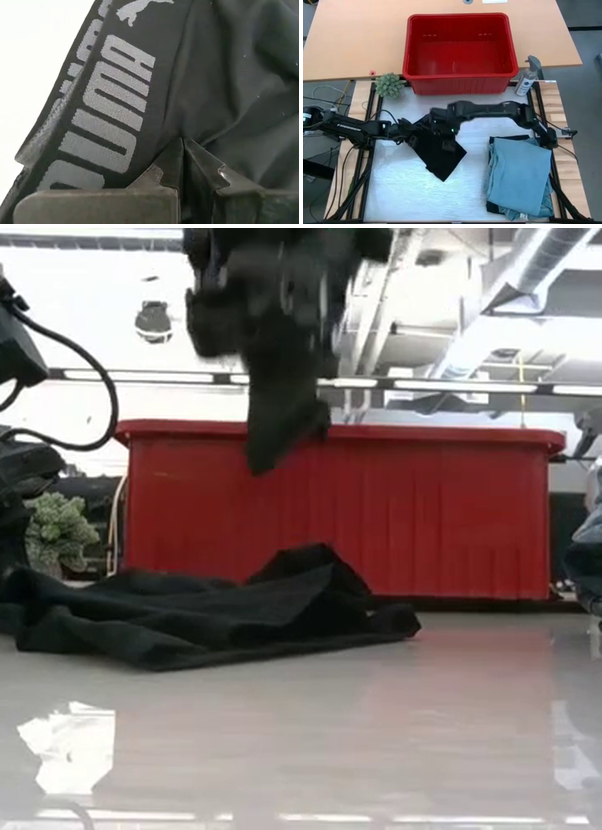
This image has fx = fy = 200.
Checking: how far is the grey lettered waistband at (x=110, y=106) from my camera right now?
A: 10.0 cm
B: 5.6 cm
A: 10.0 cm
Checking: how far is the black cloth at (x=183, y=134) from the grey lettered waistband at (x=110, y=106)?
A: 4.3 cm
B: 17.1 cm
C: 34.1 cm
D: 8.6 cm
A: 4.3 cm
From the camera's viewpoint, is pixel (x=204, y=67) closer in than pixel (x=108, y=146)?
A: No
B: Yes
A: No
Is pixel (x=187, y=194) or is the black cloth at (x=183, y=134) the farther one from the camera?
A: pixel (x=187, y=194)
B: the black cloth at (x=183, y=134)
B: the black cloth at (x=183, y=134)
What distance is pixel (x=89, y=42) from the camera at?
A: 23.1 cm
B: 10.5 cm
B: 10.5 cm
